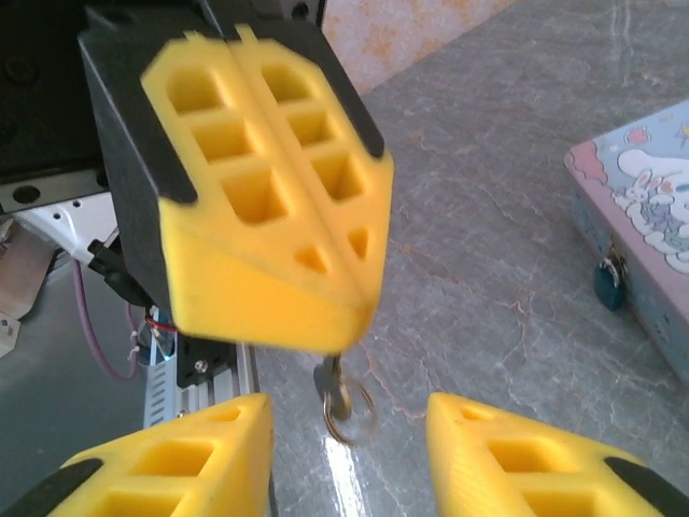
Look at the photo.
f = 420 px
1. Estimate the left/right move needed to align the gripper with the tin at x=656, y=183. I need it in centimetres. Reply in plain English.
19.6 cm to the right, more or less.
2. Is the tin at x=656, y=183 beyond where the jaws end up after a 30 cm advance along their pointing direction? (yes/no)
no
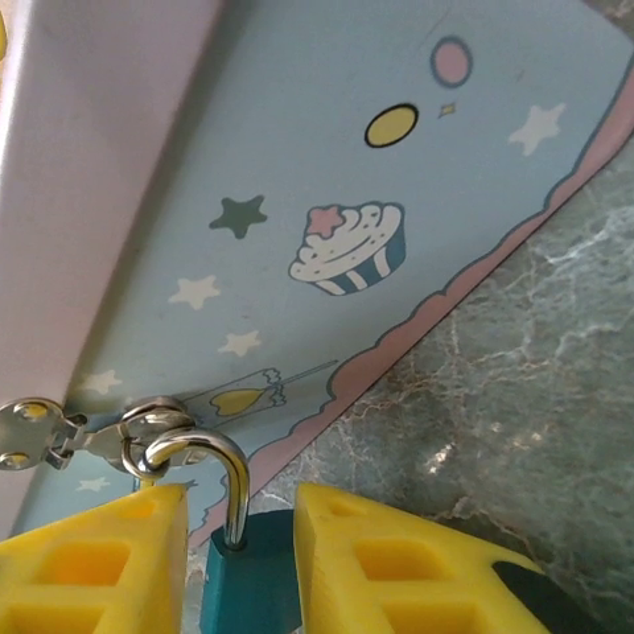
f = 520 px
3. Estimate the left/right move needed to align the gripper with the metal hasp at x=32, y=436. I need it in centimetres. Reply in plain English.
3.5 cm to the left, more or less.
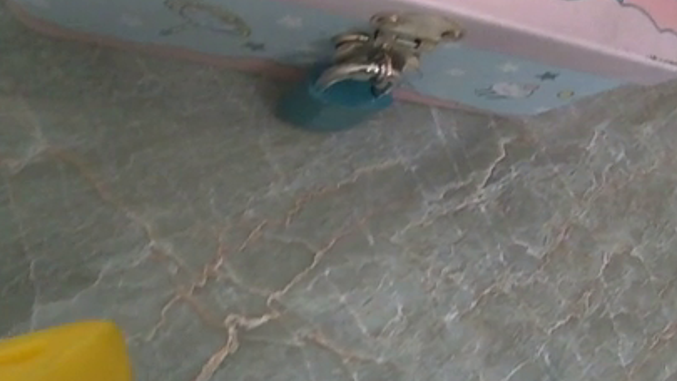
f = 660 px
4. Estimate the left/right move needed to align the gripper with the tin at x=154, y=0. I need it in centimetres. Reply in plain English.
6.0 cm to the left, more or less.
